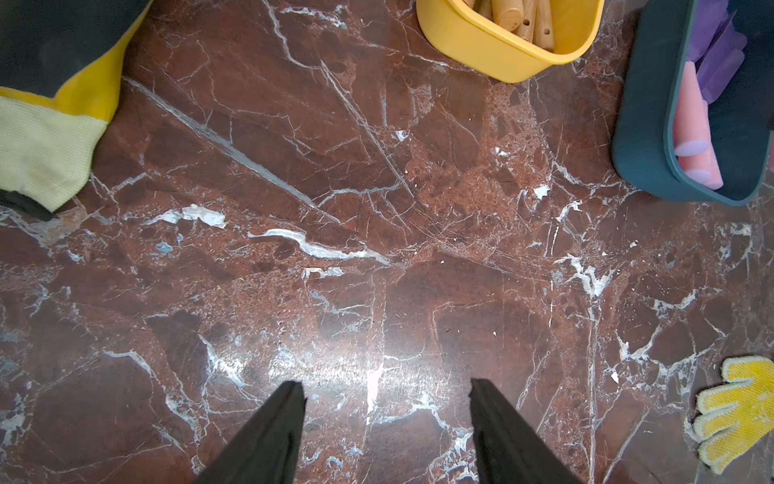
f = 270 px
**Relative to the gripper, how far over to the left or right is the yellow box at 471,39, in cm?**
7.3 cm to the right

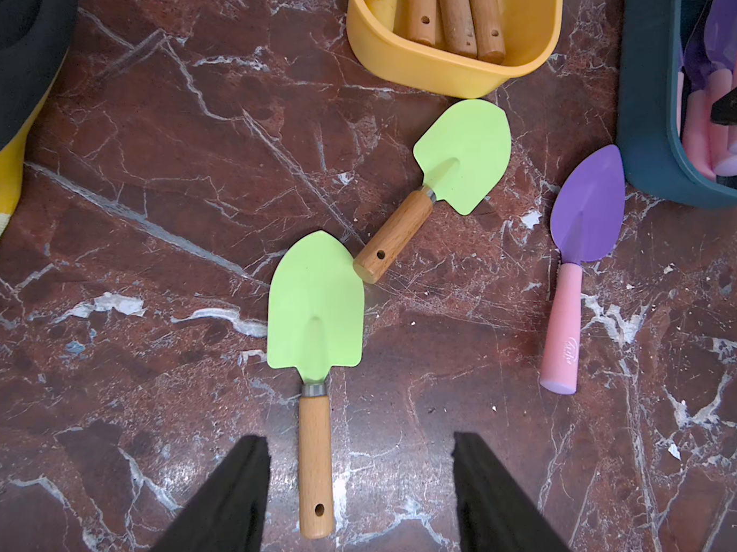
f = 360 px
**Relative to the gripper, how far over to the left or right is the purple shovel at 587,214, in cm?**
21.1 cm to the right

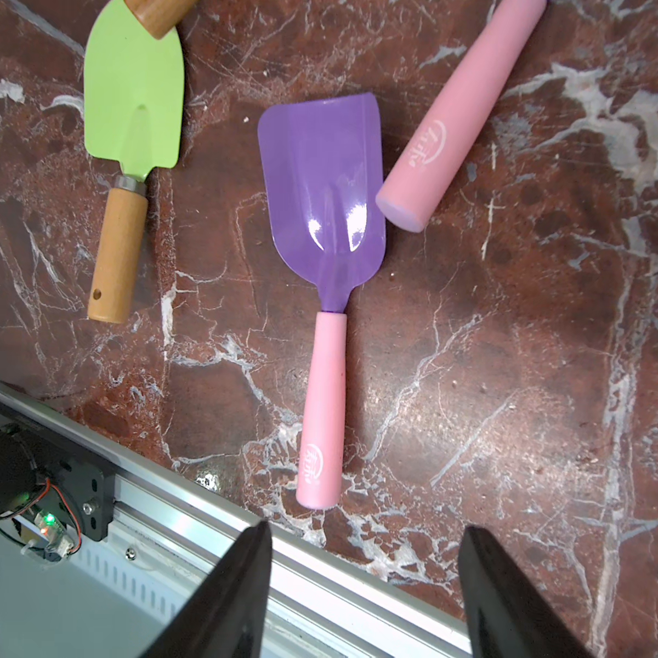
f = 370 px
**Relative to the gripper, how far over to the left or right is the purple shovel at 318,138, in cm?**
2.5 cm to the left

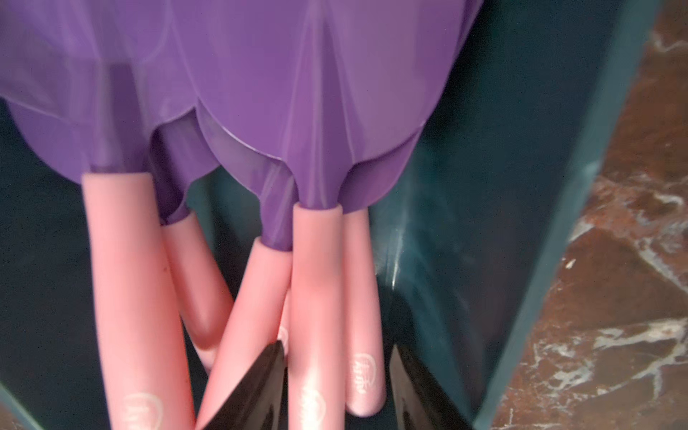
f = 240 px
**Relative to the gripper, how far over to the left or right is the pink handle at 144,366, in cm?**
6.5 cm to the left

